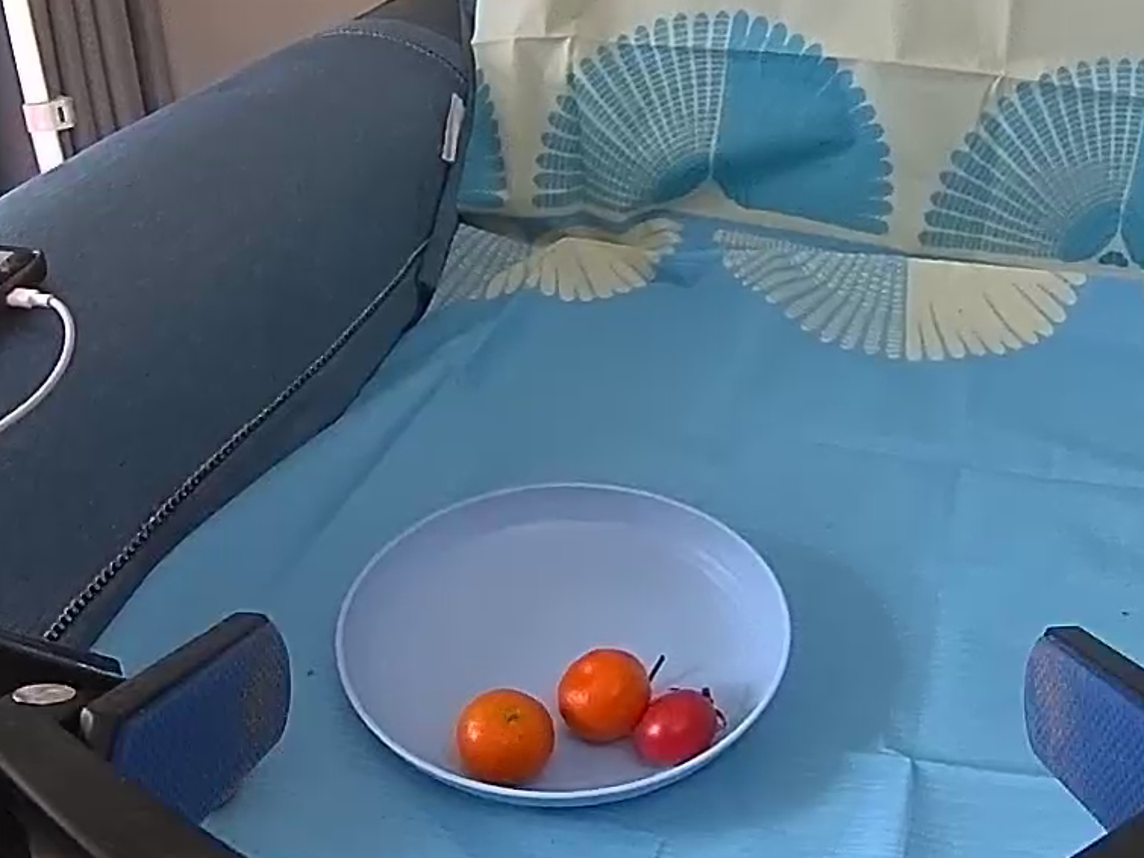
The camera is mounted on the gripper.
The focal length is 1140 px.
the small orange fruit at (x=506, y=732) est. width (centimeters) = 3.8
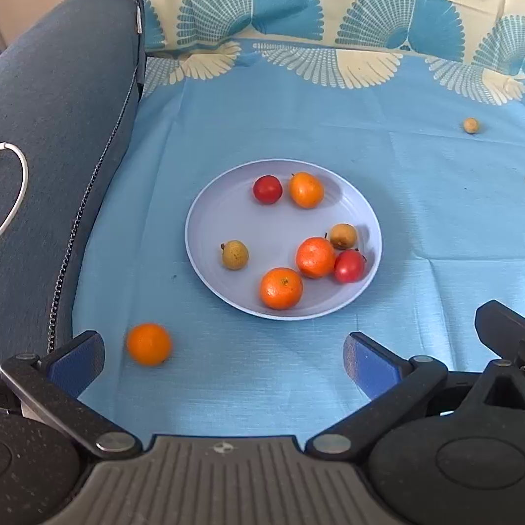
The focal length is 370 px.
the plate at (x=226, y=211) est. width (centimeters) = 19.4
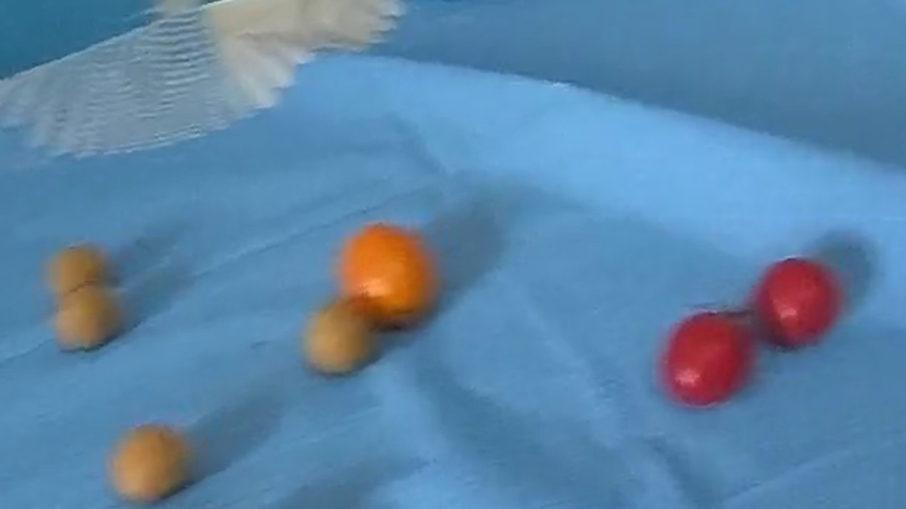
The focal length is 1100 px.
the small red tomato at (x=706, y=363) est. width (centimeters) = 3.1
